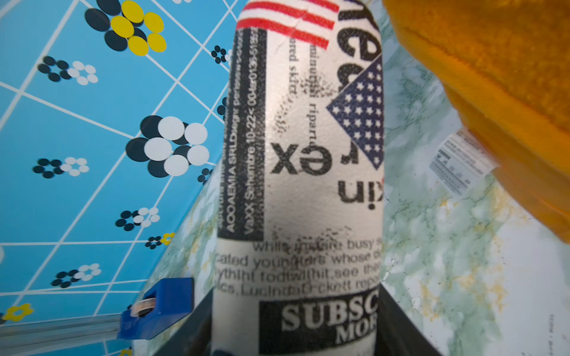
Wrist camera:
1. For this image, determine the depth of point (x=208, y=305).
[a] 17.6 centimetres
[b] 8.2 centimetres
[b] 8.2 centimetres
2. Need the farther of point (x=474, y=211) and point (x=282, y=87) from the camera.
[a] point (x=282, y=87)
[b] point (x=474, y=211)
[b] point (x=474, y=211)
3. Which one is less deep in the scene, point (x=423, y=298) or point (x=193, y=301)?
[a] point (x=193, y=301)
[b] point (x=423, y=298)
[b] point (x=423, y=298)
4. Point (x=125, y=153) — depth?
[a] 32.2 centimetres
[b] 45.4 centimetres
[b] 45.4 centimetres
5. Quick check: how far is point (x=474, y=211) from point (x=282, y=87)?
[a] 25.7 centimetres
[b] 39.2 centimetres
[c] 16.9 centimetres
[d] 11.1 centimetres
[a] 25.7 centimetres
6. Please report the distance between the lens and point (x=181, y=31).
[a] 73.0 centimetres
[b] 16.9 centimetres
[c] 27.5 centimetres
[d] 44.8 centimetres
[d] 44.8 centimetres
